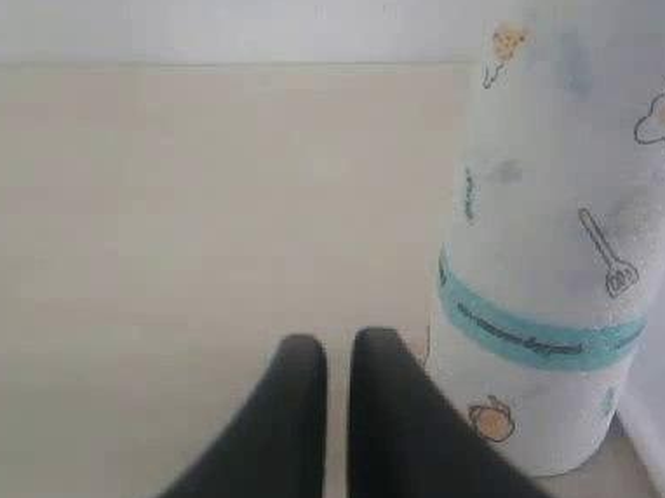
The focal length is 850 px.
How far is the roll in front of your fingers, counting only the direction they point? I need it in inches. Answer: 6.0 in
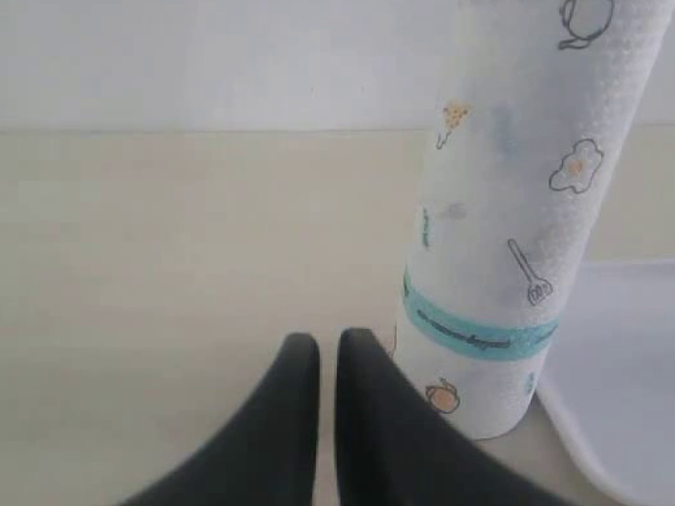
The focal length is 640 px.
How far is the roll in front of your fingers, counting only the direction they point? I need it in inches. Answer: 5.9 in
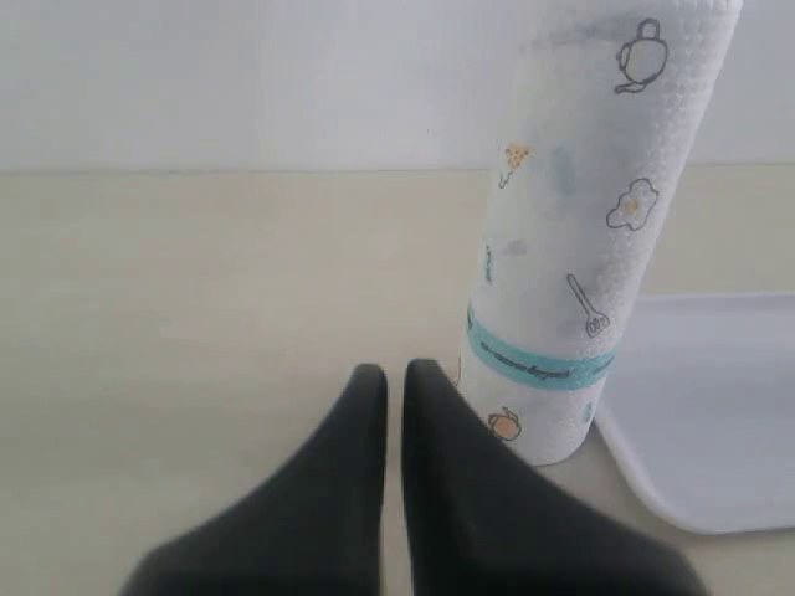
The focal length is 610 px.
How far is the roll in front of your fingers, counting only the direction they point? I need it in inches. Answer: 5.9 in
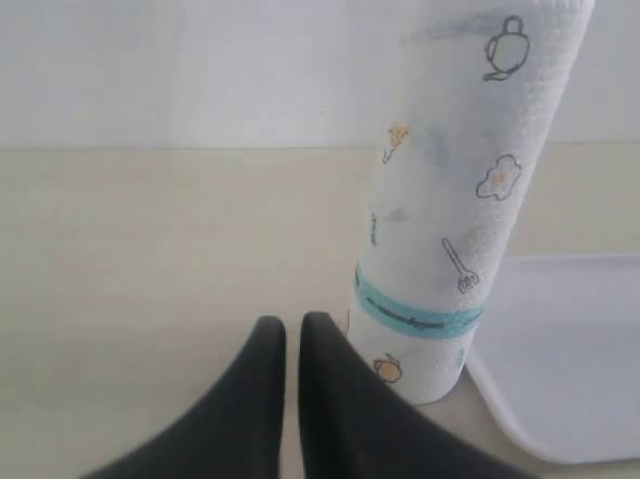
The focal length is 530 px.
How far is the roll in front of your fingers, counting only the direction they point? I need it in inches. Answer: 5.9 in
